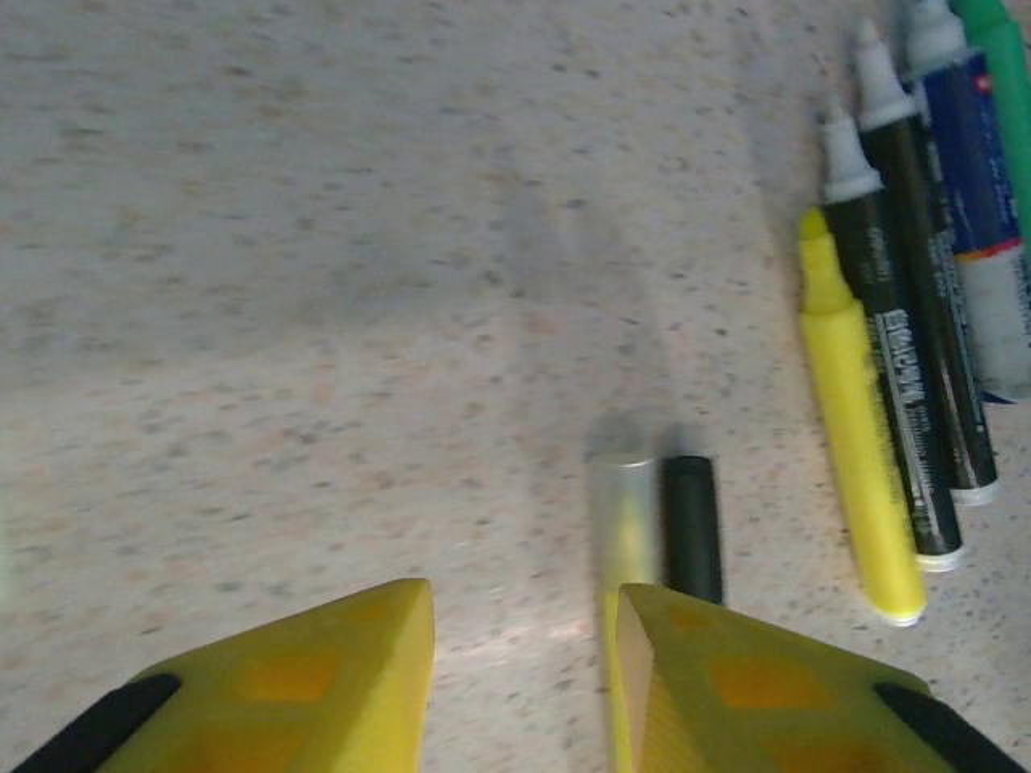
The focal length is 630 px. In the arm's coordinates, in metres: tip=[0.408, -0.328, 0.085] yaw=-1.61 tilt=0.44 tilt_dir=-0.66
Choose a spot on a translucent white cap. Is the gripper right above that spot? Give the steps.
Translucent white cap: pixel (936, 41)
Going straight down, the gripper lands at: (454, 488)
Offset right in the image ~ 0.122 m
Offset up in the image ~ 0.113 m
Image right, in the arm's axes = (cos(yaw), sin(yaw)) = (cos(-1.61), sin(-1.61)) = (-0.039, -0.999)
Image up, in the arm's axes = (-sin(yaw), cos(yaw)) = (0.999, -0.039)
Move = offset right * image right + offset up * image up = 0.122 * (-0.039, -0.999) + 0.113 * (0.999, -0.039) = (0.108, -0.126) m
Target = tip + move = (0.408, -0.328) + (0.108, -0.126) = (0.516, -0.454) m
Distance to move = sqrt(0.108**2 + (-0.126)**2) = 0.166 m
Lined up (within 0.02 m)? 0.166 >= 0.02, so no
